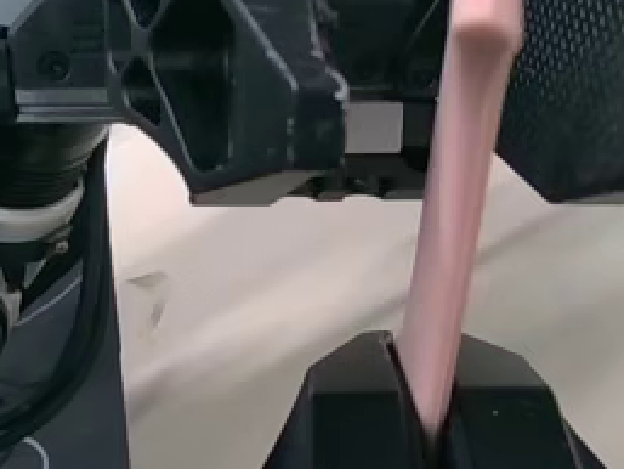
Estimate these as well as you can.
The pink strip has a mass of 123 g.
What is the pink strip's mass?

123 g

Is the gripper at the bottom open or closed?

Closed or nearly closed

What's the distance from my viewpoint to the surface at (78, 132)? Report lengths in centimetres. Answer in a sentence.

Looking through the camera, the surface at (78, 132) is about 27.3 centimetres away.

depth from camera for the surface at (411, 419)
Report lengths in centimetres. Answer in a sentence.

The depth of the surface at (411, 419) is 7.1 centimetres.

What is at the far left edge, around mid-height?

Dark robot hardware with a white ring

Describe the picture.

A black gripper at the bottom holds a long pink strip in front of black robot hardware, above a pale surface.

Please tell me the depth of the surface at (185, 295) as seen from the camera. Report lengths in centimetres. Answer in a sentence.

The camera depth at the surface at (185, 295) is 38.5 centimetres.

